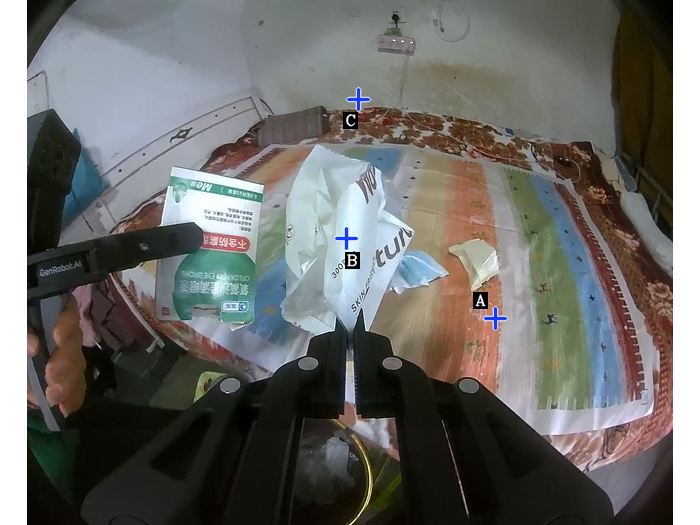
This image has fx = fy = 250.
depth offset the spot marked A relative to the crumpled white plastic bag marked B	23.2 centimeters
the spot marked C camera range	114.4 centimeters
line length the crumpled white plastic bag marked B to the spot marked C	132.6 centimeters
